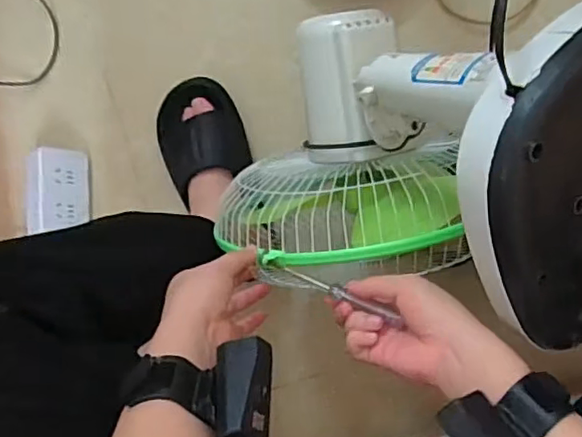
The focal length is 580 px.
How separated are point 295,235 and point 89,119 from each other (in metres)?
0.343

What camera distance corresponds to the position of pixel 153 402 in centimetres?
36.2

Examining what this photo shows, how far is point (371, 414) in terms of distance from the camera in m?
0.806

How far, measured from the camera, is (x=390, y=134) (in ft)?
1.804

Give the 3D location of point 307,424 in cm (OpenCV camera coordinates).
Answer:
(2.4, 28.6, 78.4)

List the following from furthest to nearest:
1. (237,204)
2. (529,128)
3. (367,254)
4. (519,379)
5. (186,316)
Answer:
(237,204) → (367,254) → (186,316) → (519,379) → (529,128)

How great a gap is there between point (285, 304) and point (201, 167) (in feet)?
0.683

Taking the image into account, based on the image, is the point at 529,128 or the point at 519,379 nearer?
the point at 529,128

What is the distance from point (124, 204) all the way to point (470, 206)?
552 mm

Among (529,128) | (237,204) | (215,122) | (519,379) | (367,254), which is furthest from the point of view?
(215,122)

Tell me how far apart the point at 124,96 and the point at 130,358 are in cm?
46.1

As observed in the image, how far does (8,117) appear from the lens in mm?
806

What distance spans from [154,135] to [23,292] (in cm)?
40.6

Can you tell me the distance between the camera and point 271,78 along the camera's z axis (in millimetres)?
802

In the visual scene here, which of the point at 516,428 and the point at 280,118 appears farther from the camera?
the point at 280,118

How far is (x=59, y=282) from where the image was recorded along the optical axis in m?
0.447

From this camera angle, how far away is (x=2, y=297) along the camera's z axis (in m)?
0.415

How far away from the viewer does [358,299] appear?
460 mm

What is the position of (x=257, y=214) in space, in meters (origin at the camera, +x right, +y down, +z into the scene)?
(-0.032, -0.002, 0.617)

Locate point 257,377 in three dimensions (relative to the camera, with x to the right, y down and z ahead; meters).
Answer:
(-0.021, 0.103, 0.373)

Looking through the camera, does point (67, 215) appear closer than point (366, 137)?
No

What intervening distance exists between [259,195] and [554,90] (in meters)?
0.356

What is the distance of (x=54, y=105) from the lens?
0.812m
